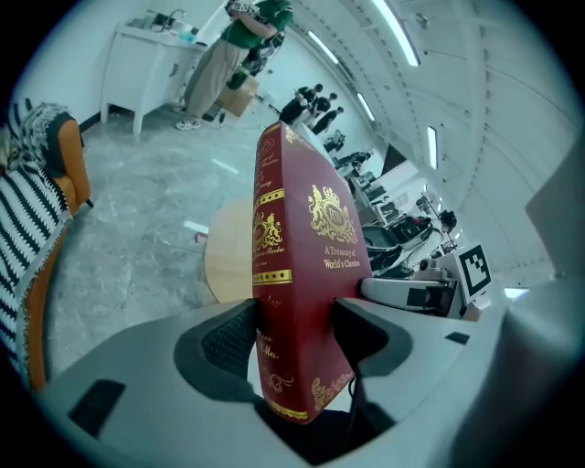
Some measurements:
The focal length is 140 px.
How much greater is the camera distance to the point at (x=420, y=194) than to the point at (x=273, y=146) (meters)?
3.88 m.

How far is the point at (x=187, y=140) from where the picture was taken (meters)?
0.99 m.

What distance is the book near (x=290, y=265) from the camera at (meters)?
0.08 m.

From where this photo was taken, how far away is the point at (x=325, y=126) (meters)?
3.93 m.

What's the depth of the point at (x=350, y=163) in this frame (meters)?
4.28 m.

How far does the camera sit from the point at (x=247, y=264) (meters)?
0.47 m.

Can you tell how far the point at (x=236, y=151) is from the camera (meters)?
1.46 m.

